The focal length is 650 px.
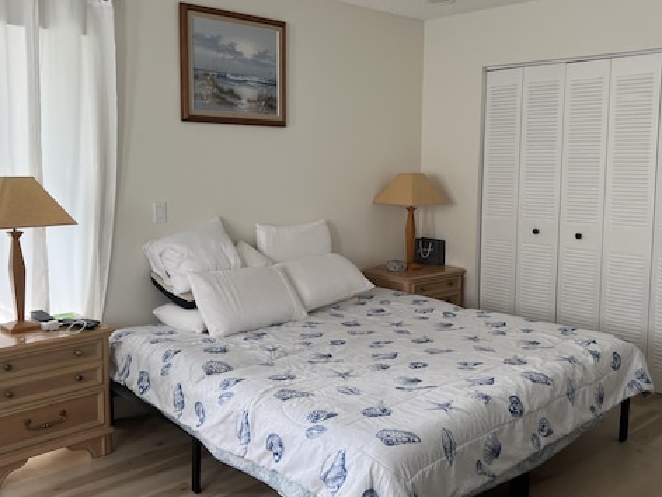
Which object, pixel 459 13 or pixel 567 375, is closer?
pixel 567 375

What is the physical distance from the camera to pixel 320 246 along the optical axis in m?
4.16

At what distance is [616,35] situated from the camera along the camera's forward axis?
3857 mm

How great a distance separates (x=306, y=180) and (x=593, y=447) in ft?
7.40

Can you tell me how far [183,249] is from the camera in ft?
11.3

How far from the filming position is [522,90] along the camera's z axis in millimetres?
4342

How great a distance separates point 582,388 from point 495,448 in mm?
693

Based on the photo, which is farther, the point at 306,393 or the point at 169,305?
the point at 169,305

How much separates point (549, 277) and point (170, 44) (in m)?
2.78

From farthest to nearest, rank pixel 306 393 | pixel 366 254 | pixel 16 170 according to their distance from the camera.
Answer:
1. pixel 366 254
2. pixel 16 170
3. pixel 306 393

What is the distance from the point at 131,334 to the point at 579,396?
2.06m

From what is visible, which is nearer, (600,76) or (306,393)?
(306,393)

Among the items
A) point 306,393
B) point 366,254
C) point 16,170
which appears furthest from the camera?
point 366,254

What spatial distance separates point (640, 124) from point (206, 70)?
254 cm

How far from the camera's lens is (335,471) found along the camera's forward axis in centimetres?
199

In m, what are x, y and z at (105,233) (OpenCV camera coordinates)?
(-1.14, -0.08, 3.30)

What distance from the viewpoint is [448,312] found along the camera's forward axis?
3689 millimetres

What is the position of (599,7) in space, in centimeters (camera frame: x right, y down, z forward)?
(162, -145, 391)

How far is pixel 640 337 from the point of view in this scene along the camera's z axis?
13.0ft

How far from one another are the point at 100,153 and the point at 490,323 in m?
2.17

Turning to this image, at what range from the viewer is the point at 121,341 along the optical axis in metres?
3.14

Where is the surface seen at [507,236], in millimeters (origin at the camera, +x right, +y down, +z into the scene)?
(1223, -84, 4532)

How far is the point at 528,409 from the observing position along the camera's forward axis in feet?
8.06
